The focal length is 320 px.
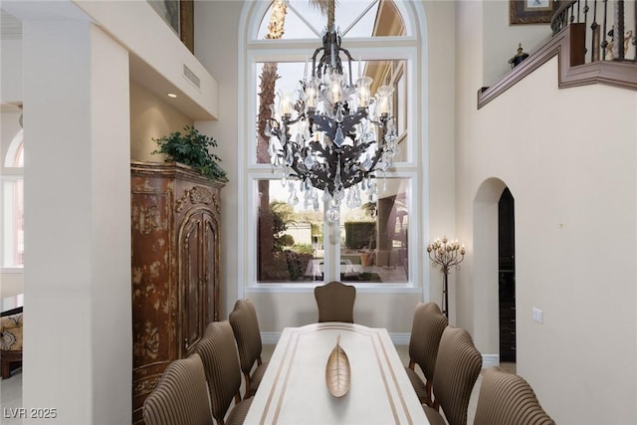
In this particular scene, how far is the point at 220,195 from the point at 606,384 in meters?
4.43

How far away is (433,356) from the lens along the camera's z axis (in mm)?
2578

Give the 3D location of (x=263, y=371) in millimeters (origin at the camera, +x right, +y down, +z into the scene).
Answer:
(-485, 1399, 2795)

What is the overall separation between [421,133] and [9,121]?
6.82m

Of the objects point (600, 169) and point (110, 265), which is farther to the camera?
point (110, 265)

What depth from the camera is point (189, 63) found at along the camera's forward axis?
376 cm

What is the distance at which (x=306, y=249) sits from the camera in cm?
488

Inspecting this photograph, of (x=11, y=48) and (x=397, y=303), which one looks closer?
(x=11, y=48)

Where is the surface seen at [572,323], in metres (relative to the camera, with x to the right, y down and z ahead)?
(1.82, 0.80, 2.28)

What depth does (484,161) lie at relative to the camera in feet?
12.2

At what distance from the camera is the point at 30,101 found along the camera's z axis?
2205 mm

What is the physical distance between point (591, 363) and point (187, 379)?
249 cm

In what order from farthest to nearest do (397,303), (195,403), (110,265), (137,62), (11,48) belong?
(397,303), (11,48), (137,62), (110,265), (195,403)

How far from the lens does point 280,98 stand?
2.43 m

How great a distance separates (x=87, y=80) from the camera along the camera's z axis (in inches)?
87.4

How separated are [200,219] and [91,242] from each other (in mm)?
1475

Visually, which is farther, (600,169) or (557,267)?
(557,267)

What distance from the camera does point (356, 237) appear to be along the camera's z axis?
16.0 feet

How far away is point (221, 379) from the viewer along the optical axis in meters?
2.10

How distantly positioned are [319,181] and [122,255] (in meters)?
1.68

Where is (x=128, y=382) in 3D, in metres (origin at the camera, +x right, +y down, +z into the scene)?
(-1.54, 1.38, 2.59)

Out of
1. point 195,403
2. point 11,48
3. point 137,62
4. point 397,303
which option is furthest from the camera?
point 397,303

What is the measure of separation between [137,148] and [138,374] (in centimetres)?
225
